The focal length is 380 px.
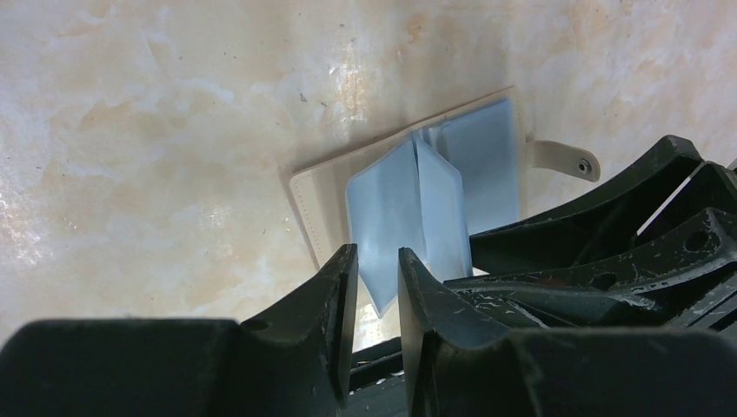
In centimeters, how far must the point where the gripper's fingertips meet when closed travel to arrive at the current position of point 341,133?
8.4

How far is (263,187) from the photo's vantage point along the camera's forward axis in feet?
0.652

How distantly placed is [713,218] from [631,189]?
0.047 metres

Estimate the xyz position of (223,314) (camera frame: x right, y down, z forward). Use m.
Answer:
(-0.087, 0.061, 0.216)

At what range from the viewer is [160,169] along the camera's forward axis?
0.176m

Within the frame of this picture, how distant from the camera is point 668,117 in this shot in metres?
0.315

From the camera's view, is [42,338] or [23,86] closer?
[42,338]

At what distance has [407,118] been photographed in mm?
218

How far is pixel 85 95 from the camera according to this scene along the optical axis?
15.5 centimetres

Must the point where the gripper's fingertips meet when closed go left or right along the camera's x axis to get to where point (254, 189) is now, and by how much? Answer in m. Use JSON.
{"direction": "left", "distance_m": 0.063}

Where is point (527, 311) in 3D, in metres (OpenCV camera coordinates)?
(0.069, 0.047, 0.169)

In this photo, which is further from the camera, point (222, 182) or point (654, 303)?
point (222, 182)

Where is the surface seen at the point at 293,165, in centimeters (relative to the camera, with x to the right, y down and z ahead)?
(-4.4, -2.3, 20.1)

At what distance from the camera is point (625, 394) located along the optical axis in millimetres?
29

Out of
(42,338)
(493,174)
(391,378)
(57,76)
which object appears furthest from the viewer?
(391,378)

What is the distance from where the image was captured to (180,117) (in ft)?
0.564

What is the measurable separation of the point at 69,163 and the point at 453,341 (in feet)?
0.593

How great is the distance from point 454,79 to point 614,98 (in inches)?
5.72

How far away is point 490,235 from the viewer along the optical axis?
20.7cm

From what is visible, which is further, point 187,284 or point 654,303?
point 187,284

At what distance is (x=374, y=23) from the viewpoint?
0.627 ft

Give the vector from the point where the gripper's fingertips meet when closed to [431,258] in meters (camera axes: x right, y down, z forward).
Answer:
(0.033, 0.010, 0.069)

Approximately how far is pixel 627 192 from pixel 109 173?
235 mm

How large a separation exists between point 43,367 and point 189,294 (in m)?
0.191

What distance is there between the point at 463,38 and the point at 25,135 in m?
0.215

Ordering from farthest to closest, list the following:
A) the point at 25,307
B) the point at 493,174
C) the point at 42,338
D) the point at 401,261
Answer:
the point at 493,174 > the point at 25,307 > the point at 401,261 > the point at 42,338

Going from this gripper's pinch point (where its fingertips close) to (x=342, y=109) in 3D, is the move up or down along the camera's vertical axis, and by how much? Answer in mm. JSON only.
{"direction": "up", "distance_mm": 73}
